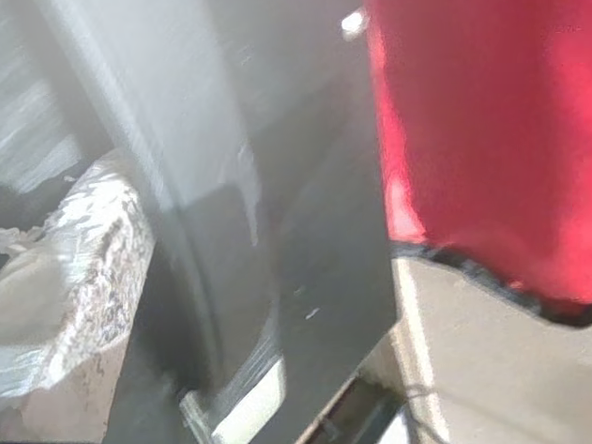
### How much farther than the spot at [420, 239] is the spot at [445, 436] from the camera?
0.268 m.

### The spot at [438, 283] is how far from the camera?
0.423 m.

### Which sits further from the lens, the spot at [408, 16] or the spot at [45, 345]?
The spot at [408, 16].

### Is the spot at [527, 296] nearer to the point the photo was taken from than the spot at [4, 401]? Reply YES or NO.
NO.

